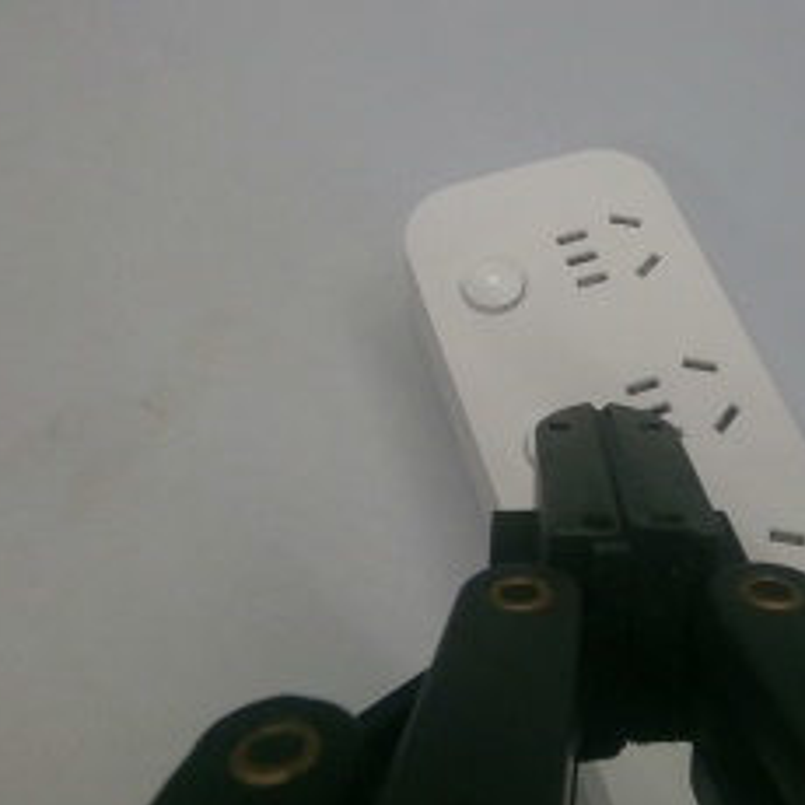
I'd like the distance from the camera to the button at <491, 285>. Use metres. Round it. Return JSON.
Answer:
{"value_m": 0.17}
